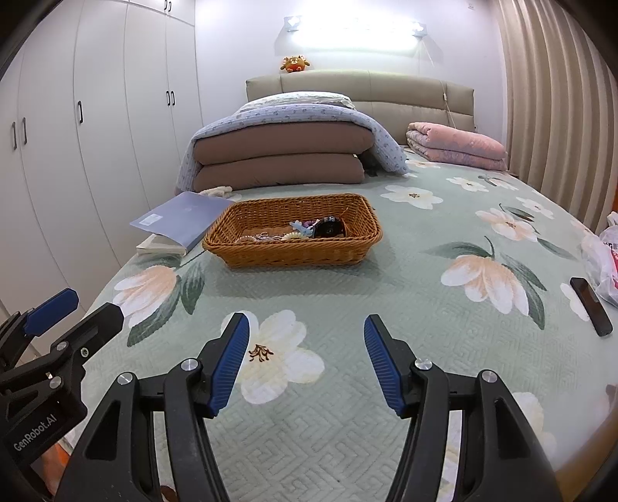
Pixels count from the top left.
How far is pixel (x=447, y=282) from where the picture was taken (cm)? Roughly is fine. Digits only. 33
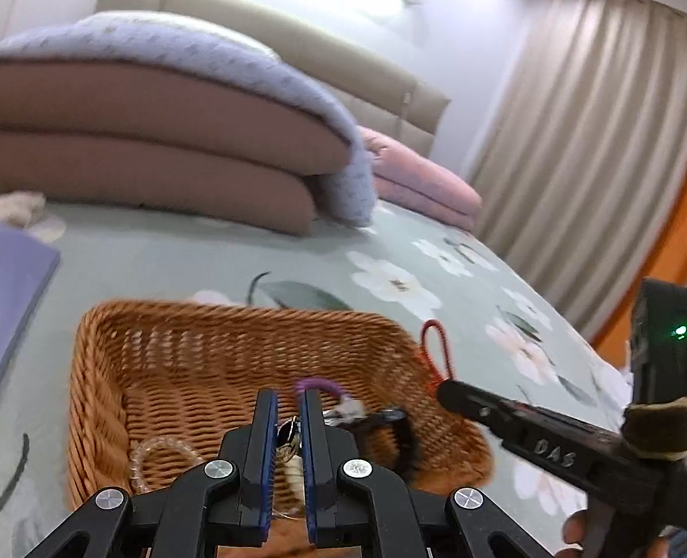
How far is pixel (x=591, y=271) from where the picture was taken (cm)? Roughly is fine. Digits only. 153
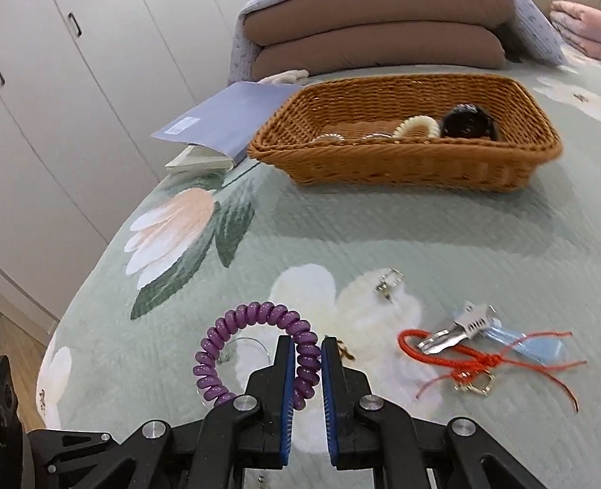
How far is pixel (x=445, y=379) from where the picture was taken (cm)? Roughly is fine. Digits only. 15
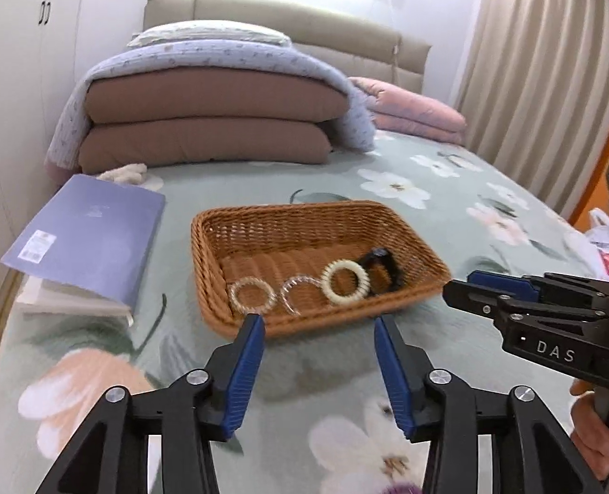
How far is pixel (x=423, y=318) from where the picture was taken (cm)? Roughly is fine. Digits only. 35
